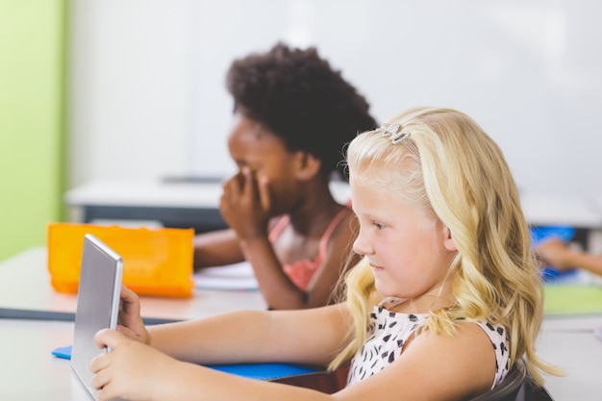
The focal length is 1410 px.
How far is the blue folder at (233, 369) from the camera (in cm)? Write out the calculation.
Endpoints: (51, 352), (319, 373)
True size: about 29.8 cm
Size in the image = sqrt((319 - 51)^2 + (373 - 352)^2) = 269 px
Depth = focal length * true size / size in the image = 1410 * 29.8 / 269 = 156.2 cm
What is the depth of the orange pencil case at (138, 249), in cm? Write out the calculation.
Endpoints: (47, 257), (193, 262)
True size: about 19.7 cm
Size in the image = sqrt((193 - 47)^2 + (262 - 257)^2) = 146 px
Depth = focal length * true size / size in the image = 1410 * 19.7 / 146 = 190.3 cm
